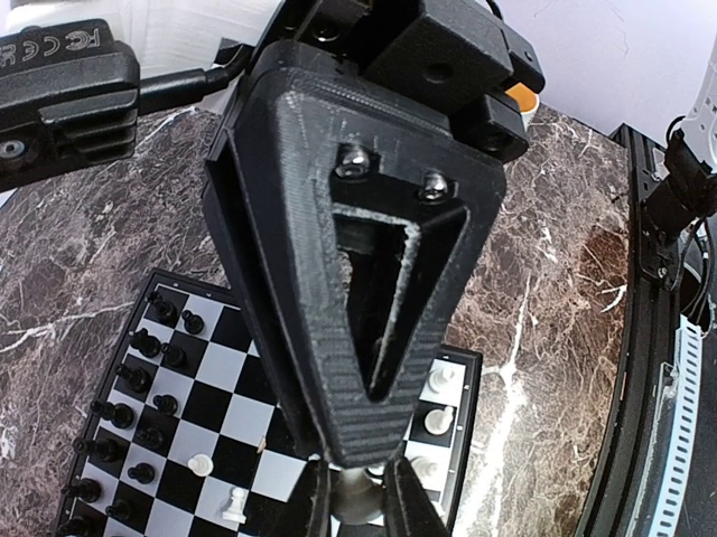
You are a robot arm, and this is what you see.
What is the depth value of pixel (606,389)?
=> As far as I can tell, pixel (606,389) is 28.4 centimeters from the camera.
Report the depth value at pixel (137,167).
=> Pixel (137,167) lies at roughly 38.1 centimeters from the camera.
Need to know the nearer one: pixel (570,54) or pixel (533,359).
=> In the depth comparison of pixel (570,54) and pixel (533,359), the closer one is pixel (533,359).
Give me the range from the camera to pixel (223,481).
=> The camera sees pixel (223,481) at a depth of 22.6 centimeters.
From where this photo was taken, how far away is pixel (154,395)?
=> The distance from the camera to pixel (154,395) is 25.1 centimeters.
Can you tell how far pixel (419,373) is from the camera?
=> The distance from the camera to pixel (419,373) is 8.7 centimeters.
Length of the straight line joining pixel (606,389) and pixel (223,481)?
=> Measured in 3D, the distance from pixel (606,389) to pixel (223,481) is 32.7 centimeters.
